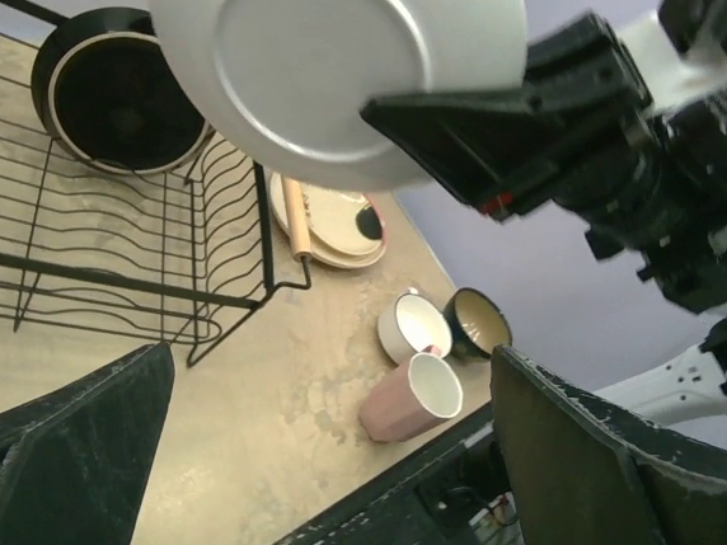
Which is nearer to us in this shot, the white mug seen at 414,325 or the spot at 397,37?

spot at 397,37

Checking: how far is the spot at 237,432 from my camera right now? (Unit: mm) Just the number.

579

How far does the camera sit from the spot at 495,524? (Unit: mm) Just the number.

706

Depth of the spot at 182,459 from the viewer? (Unit: mm) Just the number.

528

